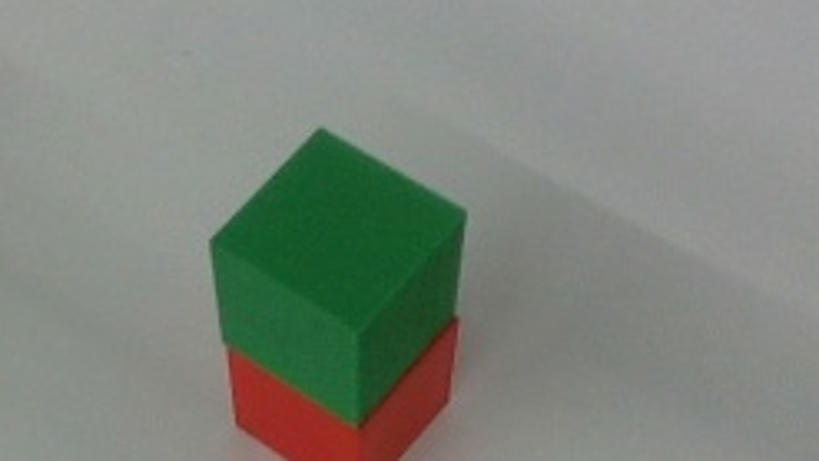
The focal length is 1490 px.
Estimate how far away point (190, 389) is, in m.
0.486
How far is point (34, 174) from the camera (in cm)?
52.9
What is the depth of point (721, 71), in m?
0.548
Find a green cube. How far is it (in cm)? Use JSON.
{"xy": [336, 247], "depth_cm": 39.8}
